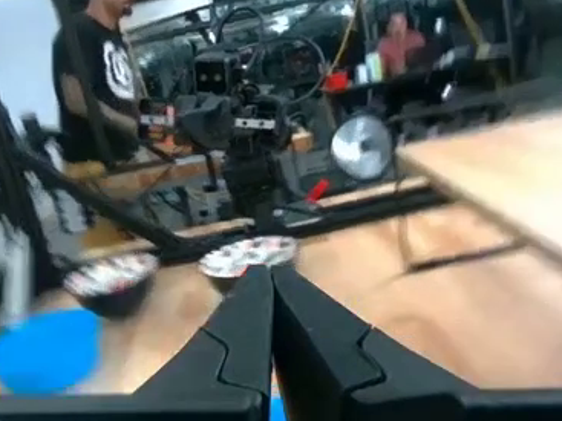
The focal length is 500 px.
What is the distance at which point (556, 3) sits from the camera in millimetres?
3828

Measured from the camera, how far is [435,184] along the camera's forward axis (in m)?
0.407

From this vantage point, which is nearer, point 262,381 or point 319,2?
point 262,381

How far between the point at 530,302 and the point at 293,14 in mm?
3578

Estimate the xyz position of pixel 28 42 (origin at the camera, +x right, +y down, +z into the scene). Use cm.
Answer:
(-160.5, -107.2, 300.3)

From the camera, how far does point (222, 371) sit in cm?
6.3

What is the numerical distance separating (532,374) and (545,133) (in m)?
0.207

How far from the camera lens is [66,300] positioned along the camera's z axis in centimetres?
71.1

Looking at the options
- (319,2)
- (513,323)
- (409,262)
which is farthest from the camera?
(319,2)

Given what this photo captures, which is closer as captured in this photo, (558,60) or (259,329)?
(259,329)

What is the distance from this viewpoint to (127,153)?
76.85 inches

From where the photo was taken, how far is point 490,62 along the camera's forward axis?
12.763ft

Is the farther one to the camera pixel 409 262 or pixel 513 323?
pixel 409 262

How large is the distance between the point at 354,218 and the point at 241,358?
2.372 feet

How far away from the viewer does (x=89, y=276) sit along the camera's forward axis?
0.643 meters

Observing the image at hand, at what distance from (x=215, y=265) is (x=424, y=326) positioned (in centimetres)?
25.3

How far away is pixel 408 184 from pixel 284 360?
2.768ft

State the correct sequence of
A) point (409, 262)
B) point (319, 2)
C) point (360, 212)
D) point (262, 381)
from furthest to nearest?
1. point (319, 2)
2. point (360, 212)
3. point (409, 262)
4. point (262, 381)

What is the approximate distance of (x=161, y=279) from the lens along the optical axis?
729mm

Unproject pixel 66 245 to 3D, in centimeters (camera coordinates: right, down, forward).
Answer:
(-36.2, 5.9, 80.8)

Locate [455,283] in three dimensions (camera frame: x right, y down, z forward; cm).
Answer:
(18.2, 7.8, 54.5)

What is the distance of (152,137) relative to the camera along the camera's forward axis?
62.0 cm

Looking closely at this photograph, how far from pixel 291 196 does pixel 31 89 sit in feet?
9.375
